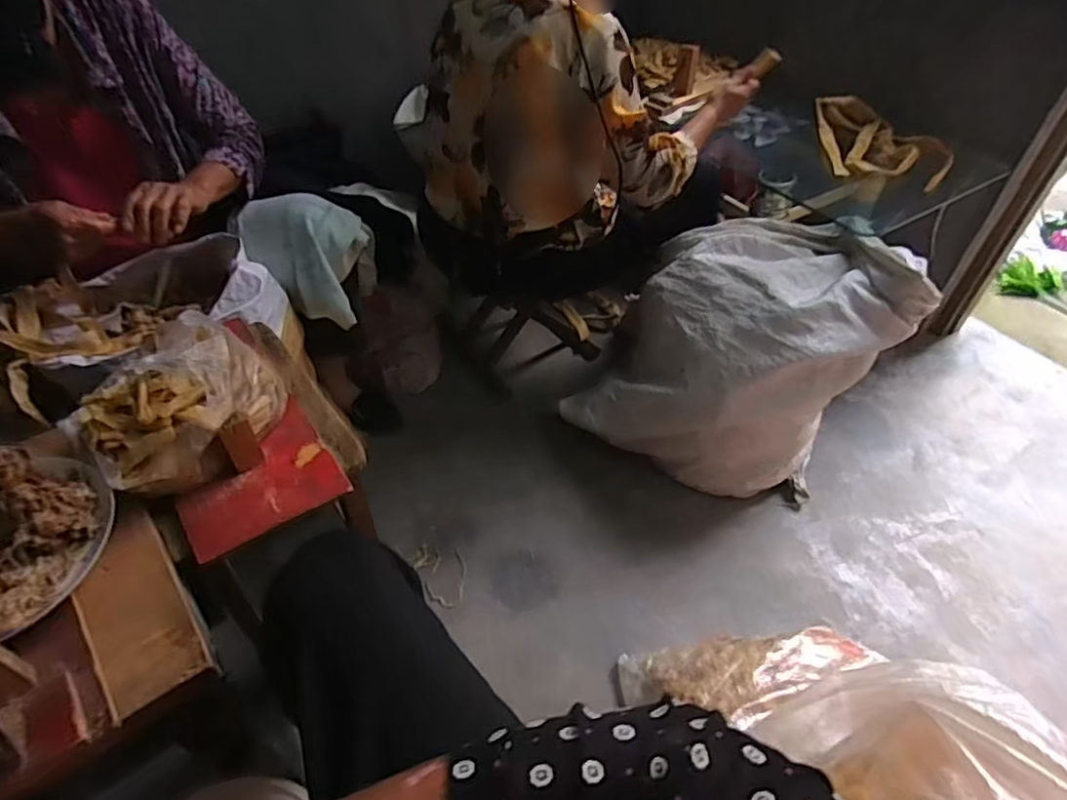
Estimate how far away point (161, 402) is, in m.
0.632
